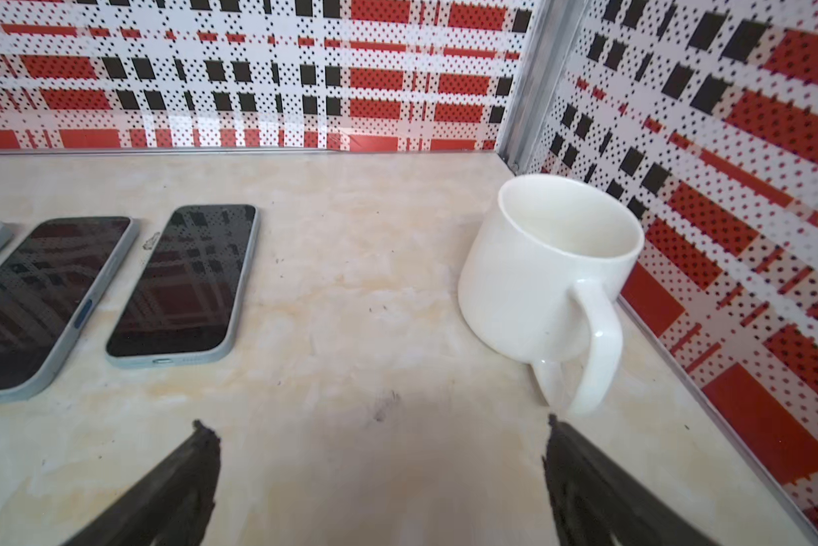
(1) What is the full left/right, up/down, forward/back move of the jaws toward the white mug located at (558, 226), in millimetres? No need to be exact.
Solution: Right: 126 millimetres, up: 5 millimetres, forward: 155 millimetres.
(2) Please report the left/right offset of the grey phone case located at (187, 358) from the gripper. Use millimetres. No need to be exact.
Solution: Left: 115 millimetres.
(3) Forward distance along the tool axis, fingertips to the grey phone case located at (187, 358), in millimetres? No need to be exact.
Solution: 96 millimetres.
